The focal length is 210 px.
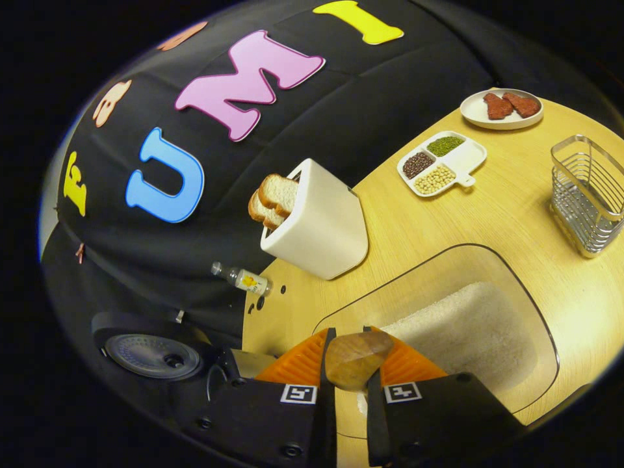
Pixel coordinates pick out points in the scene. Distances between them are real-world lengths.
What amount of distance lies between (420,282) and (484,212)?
5.76 inches

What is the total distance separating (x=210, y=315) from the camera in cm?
84.4

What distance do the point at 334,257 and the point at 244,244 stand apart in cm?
43.4

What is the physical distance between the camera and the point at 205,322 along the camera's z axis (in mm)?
840

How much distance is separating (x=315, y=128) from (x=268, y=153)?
5.74 inches

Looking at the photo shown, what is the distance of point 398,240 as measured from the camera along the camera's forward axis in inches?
12.78

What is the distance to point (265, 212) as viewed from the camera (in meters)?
0.336

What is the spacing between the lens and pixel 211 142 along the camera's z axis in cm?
47.8

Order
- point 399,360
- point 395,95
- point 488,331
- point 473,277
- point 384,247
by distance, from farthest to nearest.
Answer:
point 395,95 > point 384,247 > point 473,277 > point 488,331 > point 399,360

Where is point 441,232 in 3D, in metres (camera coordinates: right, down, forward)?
(0.186, -0.004, 0.262)

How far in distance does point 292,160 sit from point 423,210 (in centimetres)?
38.5

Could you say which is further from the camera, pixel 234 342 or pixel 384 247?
pixel 234 342

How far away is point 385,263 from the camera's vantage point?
32.2cm

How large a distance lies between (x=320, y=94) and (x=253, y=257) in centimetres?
62.5

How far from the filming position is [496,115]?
22.5cm

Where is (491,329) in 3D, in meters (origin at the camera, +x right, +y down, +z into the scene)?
(0.171, 0.110, 0.127)

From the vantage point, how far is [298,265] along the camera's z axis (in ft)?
1.223

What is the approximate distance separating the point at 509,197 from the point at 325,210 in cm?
27.9

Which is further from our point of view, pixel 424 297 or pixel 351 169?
pixel 351 169

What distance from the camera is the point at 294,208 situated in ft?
1.015

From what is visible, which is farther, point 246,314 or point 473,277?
point 246,314

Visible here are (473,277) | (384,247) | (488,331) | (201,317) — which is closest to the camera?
(488,331)

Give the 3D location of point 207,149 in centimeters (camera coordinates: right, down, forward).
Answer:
(-30.5, -26.4, 48.7)
